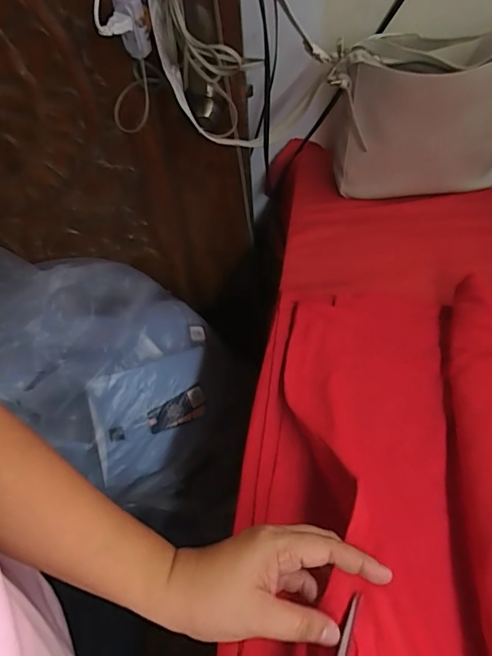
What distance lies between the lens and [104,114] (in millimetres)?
717

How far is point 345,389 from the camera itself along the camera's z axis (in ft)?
1.710

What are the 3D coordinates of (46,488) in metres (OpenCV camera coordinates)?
(-0.143, 0.115, 0.341)

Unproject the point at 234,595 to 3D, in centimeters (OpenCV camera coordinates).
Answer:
(-0.7, 18.6, 32.9)

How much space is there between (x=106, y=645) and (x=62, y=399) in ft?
2.175

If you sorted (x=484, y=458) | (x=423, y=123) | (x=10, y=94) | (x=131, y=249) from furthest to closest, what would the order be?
1. (x=131, y=249)
2. (x=10, y=94)
3. (x=423, y=123)
4. (x=484, y=458)

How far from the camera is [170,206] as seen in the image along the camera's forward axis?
0.882m

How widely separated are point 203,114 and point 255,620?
0.609 m

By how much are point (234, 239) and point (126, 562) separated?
2.359ft

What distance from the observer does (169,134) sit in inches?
28.83

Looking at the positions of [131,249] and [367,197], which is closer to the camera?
[367,197]

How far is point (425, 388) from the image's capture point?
525 millimetres

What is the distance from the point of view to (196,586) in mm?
332

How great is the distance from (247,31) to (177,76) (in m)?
0.185

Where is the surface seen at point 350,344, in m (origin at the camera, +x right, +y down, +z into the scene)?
(0.129, 0.019, 0.560)

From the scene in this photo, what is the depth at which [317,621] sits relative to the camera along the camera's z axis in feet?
1.100

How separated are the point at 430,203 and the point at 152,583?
64.8cm

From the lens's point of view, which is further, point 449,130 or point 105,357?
point 105,357

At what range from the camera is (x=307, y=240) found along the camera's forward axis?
0.698 meters

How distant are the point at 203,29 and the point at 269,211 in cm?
36.3

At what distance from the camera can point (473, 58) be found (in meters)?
0.620

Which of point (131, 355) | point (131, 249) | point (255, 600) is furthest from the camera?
point (131, 249)
